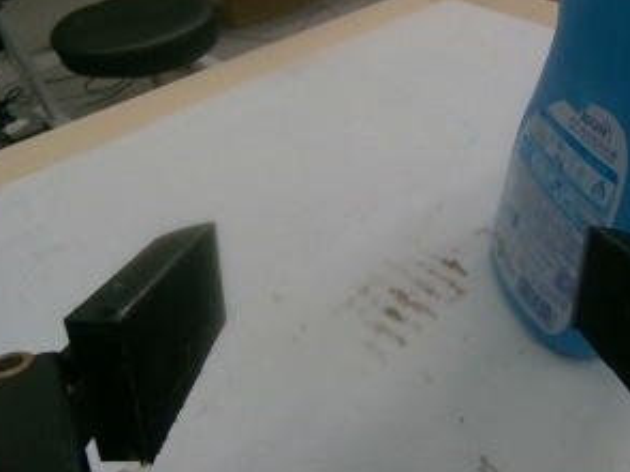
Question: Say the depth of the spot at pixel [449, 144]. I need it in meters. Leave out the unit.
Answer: 0.324

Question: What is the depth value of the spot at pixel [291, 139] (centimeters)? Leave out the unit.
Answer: 34.6

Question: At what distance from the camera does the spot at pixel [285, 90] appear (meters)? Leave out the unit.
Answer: 0.401

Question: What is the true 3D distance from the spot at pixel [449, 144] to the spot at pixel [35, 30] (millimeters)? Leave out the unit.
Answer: 1888

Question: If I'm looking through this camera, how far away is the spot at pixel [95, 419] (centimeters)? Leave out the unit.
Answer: 7.1

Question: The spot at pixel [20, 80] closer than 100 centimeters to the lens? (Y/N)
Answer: N.

